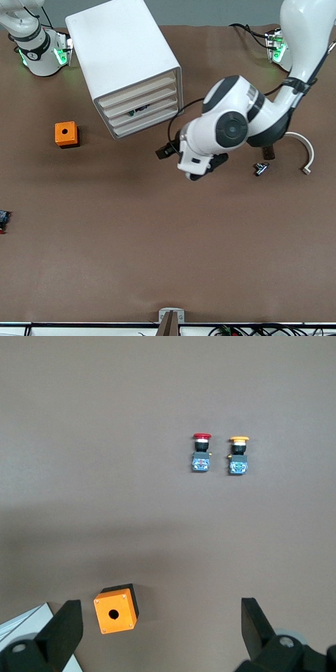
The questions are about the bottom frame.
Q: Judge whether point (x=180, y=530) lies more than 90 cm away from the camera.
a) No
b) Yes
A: a) No
